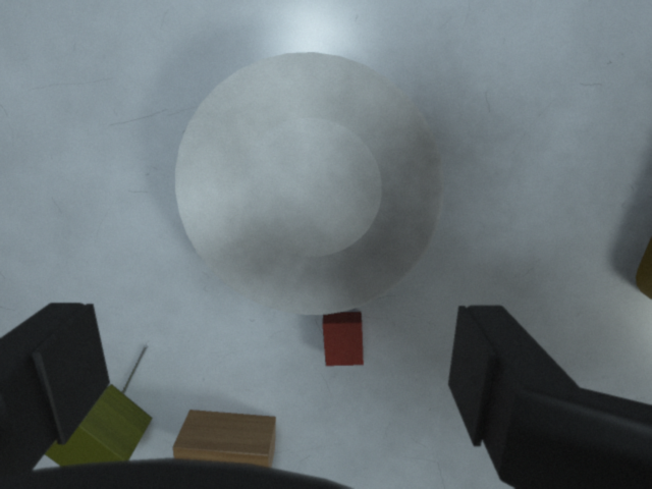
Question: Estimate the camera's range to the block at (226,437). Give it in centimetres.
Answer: 33.8 cm

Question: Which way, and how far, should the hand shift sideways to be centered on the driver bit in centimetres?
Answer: left: 14.8 cm

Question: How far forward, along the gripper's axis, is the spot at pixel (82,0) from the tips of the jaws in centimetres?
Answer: 20.6 cm

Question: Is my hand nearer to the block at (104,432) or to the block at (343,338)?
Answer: the block at (343,338)

